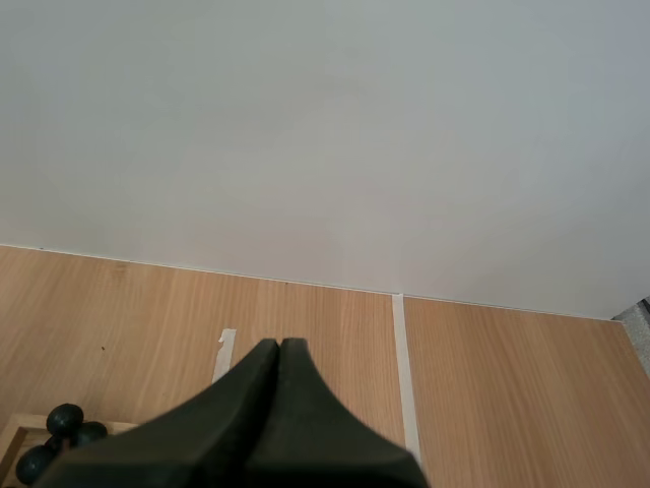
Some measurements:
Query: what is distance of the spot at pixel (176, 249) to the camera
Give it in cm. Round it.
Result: 37 centimetres, roughly.
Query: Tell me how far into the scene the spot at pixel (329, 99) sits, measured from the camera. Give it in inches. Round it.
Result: About 10 inches from the camera.
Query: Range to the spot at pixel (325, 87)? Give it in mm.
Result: The camera is 236 millimetres from the spot at pixel (325, 87).
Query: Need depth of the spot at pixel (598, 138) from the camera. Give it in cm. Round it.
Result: Somewhere near 26 centimetres.
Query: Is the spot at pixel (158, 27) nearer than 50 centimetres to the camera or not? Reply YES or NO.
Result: YES
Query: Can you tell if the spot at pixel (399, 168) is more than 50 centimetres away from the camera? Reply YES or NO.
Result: NO
